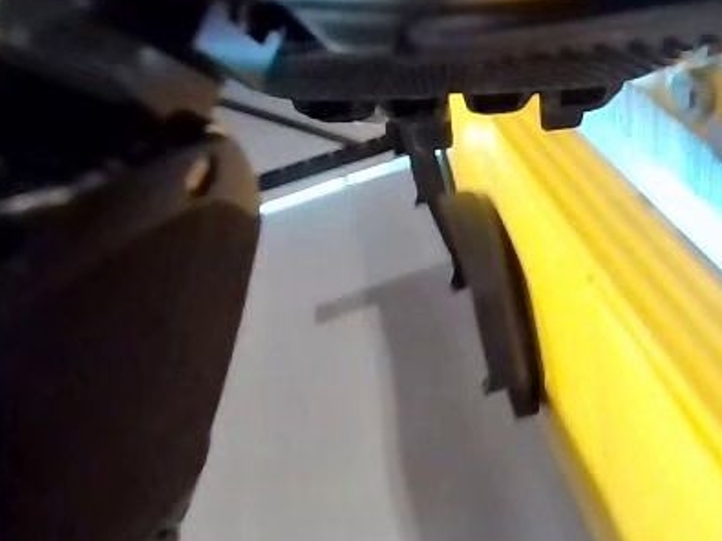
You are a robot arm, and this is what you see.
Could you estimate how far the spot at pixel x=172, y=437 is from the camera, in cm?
6.8 centimeters
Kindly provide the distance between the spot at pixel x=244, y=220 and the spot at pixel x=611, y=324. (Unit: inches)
6.8 inches
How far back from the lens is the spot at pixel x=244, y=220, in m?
0.071 meters
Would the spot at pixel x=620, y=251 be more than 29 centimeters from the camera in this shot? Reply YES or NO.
NO
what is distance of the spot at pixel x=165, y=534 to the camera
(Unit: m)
0.076 meters
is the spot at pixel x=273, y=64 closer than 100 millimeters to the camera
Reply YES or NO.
YES
